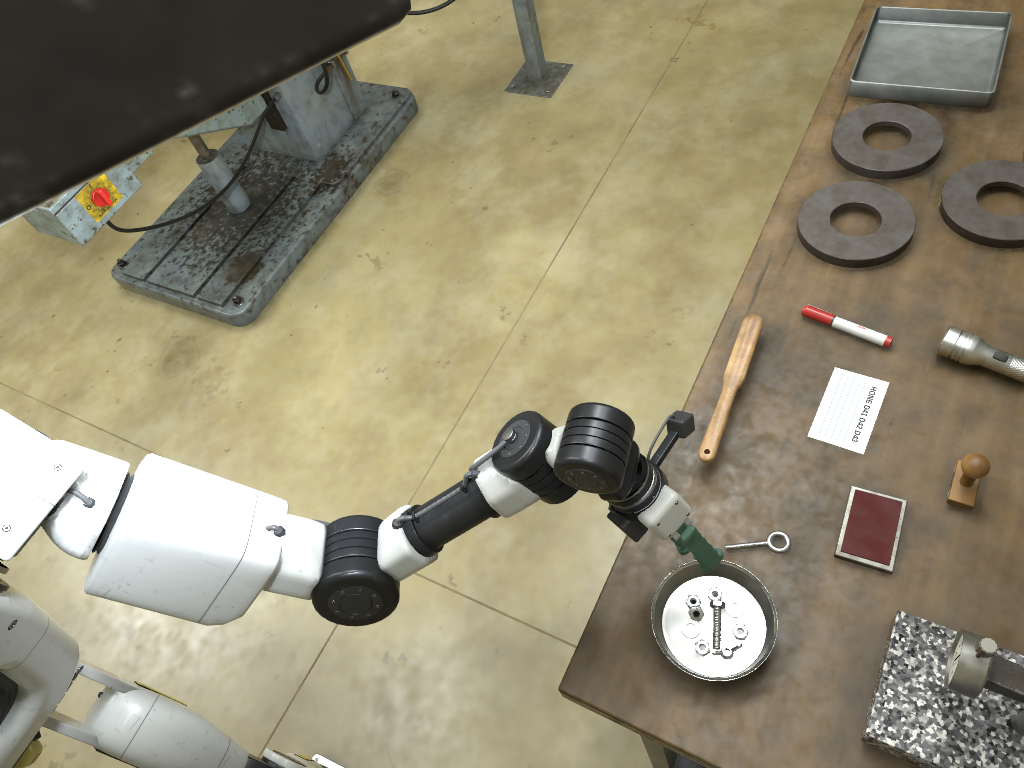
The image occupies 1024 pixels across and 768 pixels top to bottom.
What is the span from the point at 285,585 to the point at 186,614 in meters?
0.117

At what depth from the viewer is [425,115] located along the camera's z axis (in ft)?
10.620

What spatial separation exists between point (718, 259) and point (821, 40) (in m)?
1.167

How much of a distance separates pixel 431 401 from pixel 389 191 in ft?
3.385

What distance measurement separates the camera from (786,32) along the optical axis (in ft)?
9.973

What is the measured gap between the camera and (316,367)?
8.469ft

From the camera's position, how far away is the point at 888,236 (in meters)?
1.239

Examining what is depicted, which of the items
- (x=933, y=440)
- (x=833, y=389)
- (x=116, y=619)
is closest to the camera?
(x=933, y=440)

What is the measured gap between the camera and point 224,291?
9.033 ft

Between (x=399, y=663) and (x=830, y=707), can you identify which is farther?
(x=399, y=663)

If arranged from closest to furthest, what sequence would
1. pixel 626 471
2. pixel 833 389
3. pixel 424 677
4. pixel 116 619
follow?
1. pixel 626 471
2. pixel 833 389
3. pixel 424 677
4. pixel 116 619

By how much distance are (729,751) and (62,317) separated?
297.8 centimetres

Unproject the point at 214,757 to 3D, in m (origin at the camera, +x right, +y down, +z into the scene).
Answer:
(-0.485, 0.609, 1.265)

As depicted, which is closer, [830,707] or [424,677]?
[830,707]

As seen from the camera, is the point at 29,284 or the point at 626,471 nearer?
the point at 626,471

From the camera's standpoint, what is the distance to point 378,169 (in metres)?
3.102

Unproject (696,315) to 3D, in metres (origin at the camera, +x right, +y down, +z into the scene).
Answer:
(0.564, -0.210, 2.371)

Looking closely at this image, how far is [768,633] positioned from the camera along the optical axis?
944 mm

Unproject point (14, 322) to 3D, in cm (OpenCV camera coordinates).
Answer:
(-195.6, -24.2, 304.9)

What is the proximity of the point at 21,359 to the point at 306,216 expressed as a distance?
120.0 centimetres

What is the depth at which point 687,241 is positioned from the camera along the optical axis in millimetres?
2546

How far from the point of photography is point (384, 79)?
3452 mm

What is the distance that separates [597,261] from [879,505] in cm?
168.2
